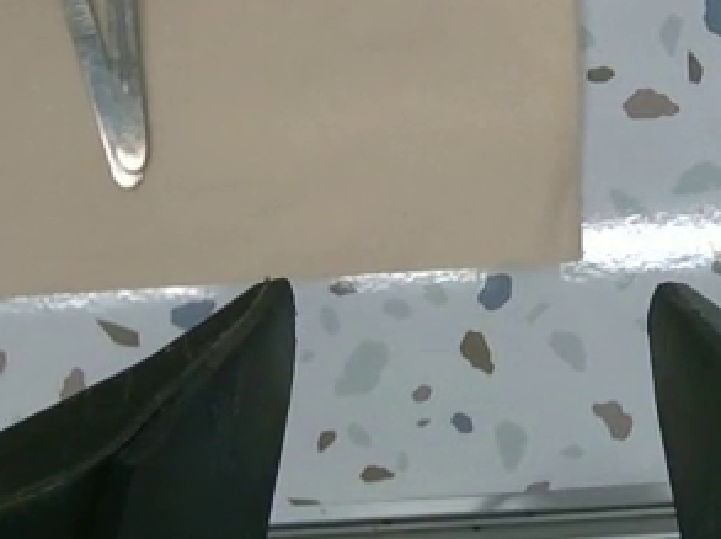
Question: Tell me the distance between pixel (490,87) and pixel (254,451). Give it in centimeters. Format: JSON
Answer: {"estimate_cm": 25.9}

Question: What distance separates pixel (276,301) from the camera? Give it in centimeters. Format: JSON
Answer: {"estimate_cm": 14.1}

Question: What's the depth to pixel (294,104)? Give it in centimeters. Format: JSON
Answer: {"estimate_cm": 37.1}

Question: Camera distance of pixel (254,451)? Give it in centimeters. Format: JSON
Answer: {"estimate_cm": 12.8}

